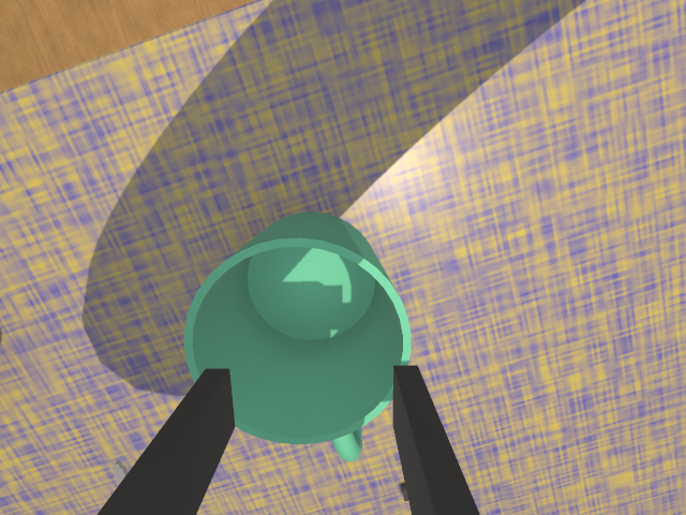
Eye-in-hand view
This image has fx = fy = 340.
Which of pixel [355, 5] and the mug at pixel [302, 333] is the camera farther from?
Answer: The mug at pixel [302, 333]
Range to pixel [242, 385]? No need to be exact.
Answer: Approximately 15 cm
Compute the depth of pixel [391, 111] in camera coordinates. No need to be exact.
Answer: Approximately 18 cm
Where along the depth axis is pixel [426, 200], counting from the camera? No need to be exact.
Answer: Approximately 20 cm
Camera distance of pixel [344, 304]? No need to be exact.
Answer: Approximately 21 cm
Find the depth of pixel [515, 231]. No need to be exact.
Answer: Approximately 20 cm
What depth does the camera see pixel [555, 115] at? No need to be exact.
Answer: Approximately 19 cm
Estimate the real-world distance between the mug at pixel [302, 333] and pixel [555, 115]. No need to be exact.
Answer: Approximately 19 cm
